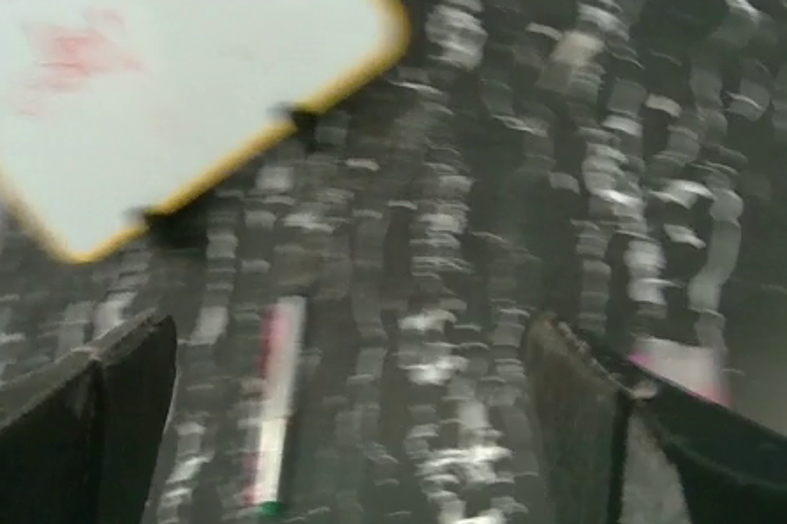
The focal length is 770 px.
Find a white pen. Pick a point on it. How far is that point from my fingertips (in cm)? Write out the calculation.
Where the fingertips would meet: at (350, 328), depth ≈ 14.9 cm
White pen: at (287, 313), depth ≈ 47.4 cm
Ahead = object depth − fingertip depth = 47.4 − 14.9 = 32.5 cm
Right of the fingertips ≈ -5.6 cm
Down from the fingertips ≈ 2.9 cm
Total distance = √(ahead² + right² + down²) = √(32.5² + (-5.6)² + 2.9²) = 33.1 cm
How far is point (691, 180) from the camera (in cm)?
34.4
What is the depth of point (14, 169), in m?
0.58
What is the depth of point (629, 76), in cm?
38.3
